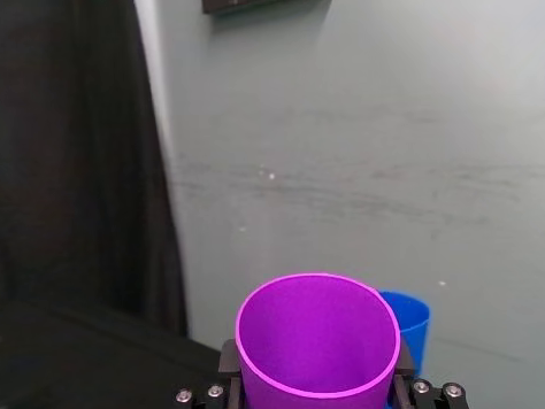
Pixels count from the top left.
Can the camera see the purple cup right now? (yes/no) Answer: Yes.
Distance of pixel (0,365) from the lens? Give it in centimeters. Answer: Roughly 58 centimetres.
